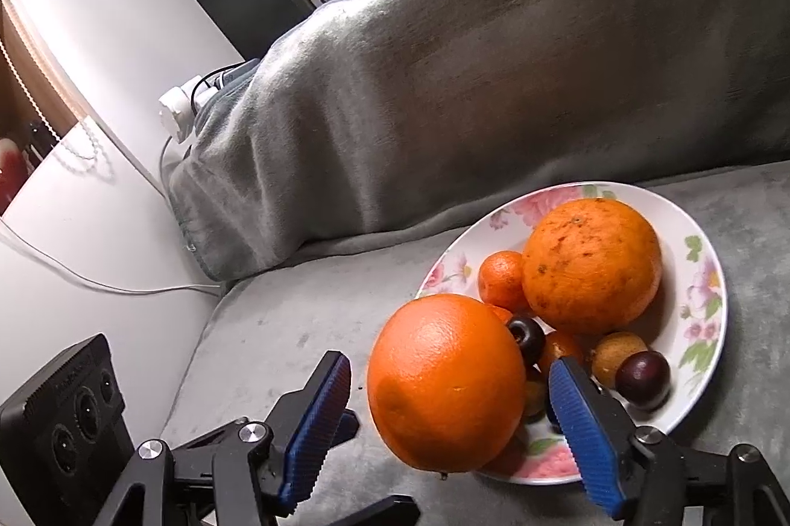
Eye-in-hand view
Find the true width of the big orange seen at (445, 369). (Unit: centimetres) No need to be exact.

6cm

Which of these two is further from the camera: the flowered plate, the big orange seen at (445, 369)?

The flowered plate

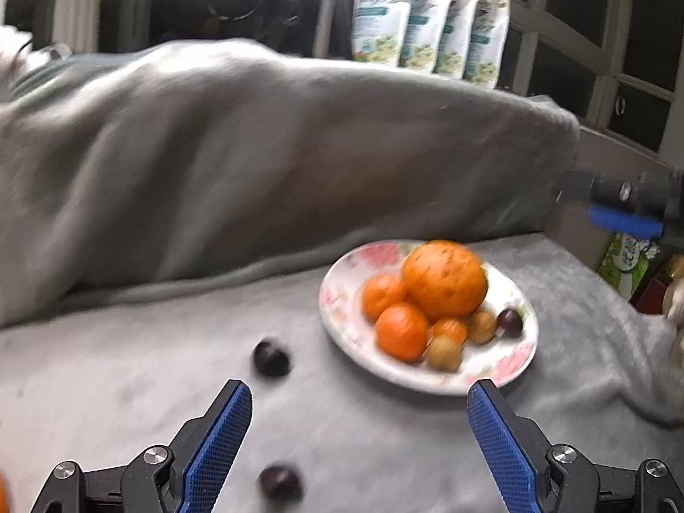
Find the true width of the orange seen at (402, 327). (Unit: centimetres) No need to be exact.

4cm

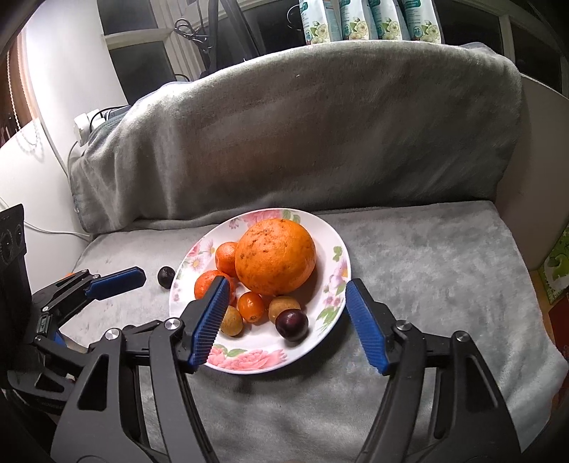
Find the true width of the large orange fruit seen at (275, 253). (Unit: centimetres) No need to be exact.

7cm

